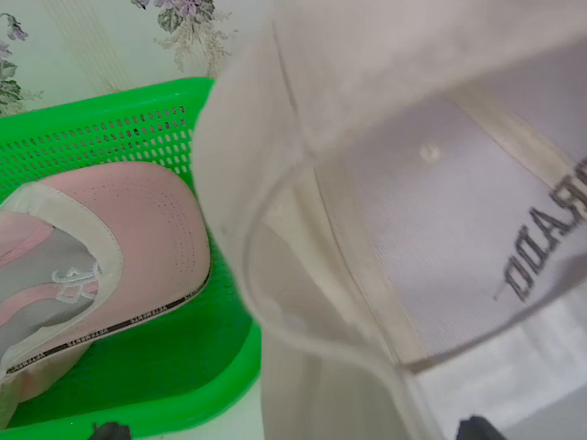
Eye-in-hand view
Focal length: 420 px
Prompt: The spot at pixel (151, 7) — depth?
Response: 423 millimetres

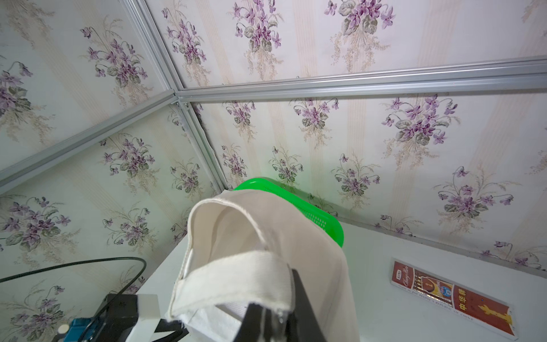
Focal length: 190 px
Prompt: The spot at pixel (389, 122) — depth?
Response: 410 millimetres

